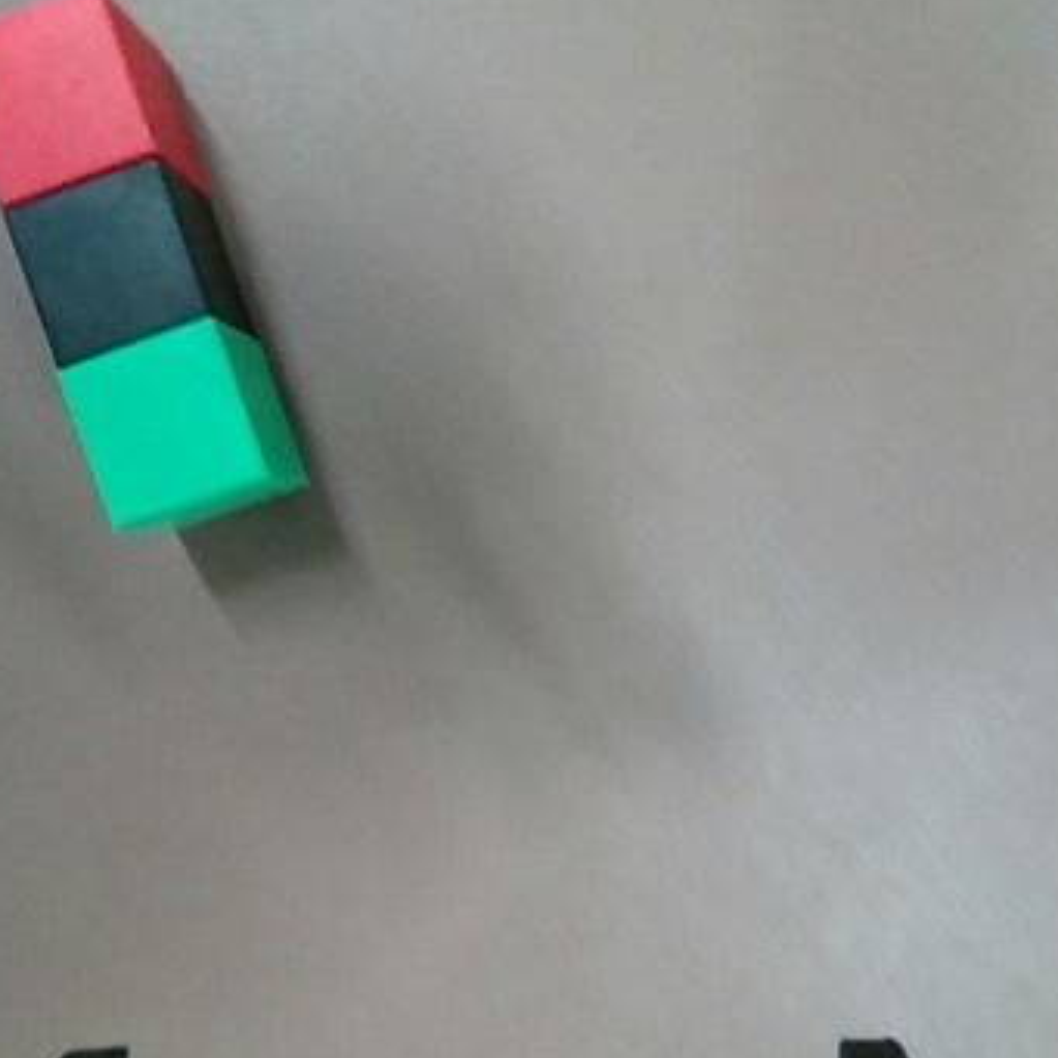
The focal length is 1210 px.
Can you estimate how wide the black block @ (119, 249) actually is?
42 mm
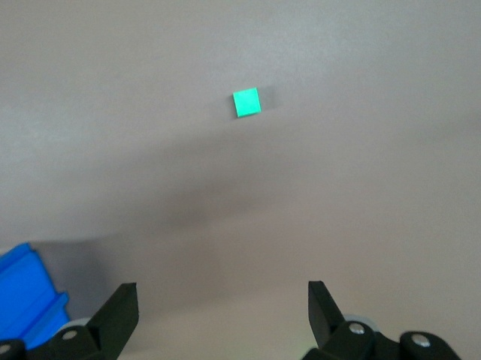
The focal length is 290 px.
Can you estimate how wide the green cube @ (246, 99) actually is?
36 mm
